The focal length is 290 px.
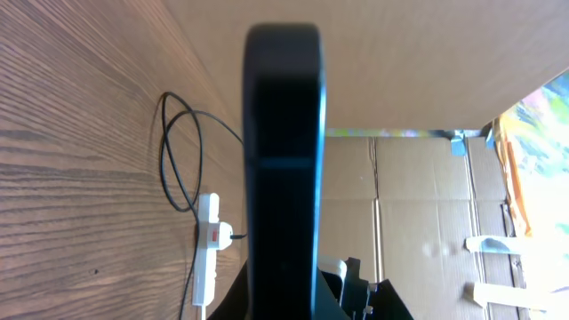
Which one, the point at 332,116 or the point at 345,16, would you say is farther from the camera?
the point at 332,116

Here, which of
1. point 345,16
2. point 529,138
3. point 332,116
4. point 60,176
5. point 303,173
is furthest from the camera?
point 529,138

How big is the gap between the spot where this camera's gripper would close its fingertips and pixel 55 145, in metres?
0.239

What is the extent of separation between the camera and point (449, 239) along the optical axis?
2.928 ft

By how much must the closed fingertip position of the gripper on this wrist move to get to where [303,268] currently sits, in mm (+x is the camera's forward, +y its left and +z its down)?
(-34, -5, -11)

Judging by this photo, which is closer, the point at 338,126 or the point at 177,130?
the point at 177,130

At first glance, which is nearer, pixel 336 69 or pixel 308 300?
pixel 308 300

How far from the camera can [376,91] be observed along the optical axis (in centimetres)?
70.3

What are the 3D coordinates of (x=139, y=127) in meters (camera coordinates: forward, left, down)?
(0.358, 0.182, -0.041)

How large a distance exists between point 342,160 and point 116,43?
77.2 centimetres

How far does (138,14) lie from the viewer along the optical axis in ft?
1.175

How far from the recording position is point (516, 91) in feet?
2.220

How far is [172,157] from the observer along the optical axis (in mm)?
438

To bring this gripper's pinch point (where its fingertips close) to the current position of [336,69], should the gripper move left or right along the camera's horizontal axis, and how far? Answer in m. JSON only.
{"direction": "right", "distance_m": 0.110}

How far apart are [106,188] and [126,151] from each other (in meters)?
0.053

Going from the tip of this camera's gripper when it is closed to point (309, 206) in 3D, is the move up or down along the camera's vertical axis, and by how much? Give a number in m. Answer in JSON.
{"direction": "up", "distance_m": 0.025}

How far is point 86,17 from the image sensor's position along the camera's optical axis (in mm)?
271

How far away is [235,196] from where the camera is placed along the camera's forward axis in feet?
2.813

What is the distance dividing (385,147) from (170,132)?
73.7 centimetres

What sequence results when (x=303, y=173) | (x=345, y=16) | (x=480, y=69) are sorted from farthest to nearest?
(x=480, y=69)
(x=345, y=16)
(x=303, y=173)

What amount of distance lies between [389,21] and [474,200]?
0.710m

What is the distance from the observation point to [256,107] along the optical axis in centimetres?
4.9

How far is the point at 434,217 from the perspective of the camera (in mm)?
910

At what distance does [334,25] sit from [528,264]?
923mm

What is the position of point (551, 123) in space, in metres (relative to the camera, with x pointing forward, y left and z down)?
(0.952, -0.887, -0.125)

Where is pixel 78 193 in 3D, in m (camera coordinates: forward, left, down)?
(0.260, 0.188, 0.030)

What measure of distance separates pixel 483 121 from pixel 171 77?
0.876 m
